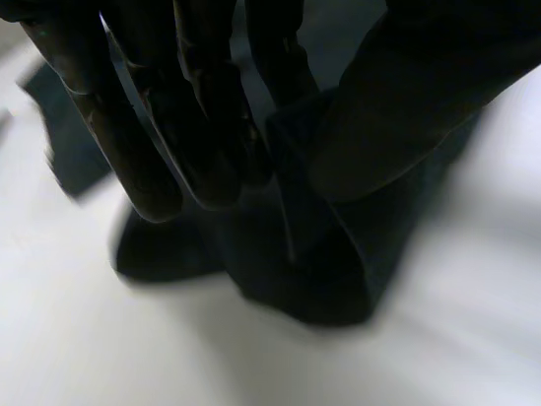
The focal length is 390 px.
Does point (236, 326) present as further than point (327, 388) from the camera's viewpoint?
Yes

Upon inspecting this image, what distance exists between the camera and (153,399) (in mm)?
185

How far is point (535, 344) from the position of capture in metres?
0.161

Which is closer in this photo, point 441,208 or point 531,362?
point 531,362

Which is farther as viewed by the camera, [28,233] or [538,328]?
[28,233]

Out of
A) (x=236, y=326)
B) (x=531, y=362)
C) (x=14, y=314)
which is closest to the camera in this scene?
(x=531, y=362)

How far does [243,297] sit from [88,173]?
0.197m

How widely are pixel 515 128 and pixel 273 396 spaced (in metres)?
0.204

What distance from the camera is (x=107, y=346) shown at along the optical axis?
21.2 centimetres

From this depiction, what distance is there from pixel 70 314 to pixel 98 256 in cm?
4.3

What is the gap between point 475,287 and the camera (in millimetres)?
179

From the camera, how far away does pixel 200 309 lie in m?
0.209

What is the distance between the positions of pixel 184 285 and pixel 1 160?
311 millimetres

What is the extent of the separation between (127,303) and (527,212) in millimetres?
225

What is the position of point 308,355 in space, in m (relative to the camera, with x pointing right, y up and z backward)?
(0.018, -0.071, -0.179)

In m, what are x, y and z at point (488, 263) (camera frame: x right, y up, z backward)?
(0.104, -0.029, -0.185)

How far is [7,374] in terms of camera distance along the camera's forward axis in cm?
21.9

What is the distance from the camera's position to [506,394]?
151 millimetres

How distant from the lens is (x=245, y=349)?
0.620ft

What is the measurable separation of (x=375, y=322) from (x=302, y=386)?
45 millimetres

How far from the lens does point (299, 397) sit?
0.169 meters

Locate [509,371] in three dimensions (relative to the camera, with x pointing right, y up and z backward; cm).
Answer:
(9.7, -6.8, -15.6)

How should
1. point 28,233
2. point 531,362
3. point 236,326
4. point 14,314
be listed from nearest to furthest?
point 531,362
point 236,326
point 14,314
point 28,233
